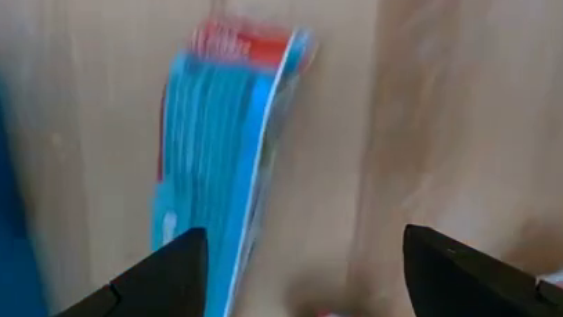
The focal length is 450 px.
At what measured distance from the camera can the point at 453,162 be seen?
13.9cm

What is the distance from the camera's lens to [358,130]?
0.462 ft

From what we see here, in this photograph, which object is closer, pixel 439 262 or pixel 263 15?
pixel 439 262

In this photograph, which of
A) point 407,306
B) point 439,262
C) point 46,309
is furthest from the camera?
point 46,309

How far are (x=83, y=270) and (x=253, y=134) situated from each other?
10.5 cm

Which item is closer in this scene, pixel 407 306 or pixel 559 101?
pixel 559 101

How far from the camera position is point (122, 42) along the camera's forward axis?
14.3 cm

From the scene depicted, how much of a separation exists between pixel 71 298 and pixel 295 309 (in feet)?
0.307

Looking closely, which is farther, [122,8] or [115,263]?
[115,263]

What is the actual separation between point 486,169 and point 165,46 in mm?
107

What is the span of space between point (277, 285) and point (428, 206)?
6.0 centimetres

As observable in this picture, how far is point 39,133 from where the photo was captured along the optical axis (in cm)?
15.9

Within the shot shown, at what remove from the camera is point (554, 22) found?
4.83 inches

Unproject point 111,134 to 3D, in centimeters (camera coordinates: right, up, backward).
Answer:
(-6.0, 0.8, -15.5)

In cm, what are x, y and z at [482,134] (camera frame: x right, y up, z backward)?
(5.9, 0.7, -13.5)

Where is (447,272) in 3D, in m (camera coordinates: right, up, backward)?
(0.031, -0.021, -0.085)

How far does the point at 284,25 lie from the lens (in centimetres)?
13.4

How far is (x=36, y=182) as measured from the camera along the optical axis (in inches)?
6.54

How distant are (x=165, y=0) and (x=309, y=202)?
0.079 meters

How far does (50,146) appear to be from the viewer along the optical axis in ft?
0.524

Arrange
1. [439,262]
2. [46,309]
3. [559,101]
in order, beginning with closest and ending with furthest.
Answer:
1. [439,262]
2. [559,101]
3. [46,309]

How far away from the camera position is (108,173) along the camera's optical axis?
16.0cm

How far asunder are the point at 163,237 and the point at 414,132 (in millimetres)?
84
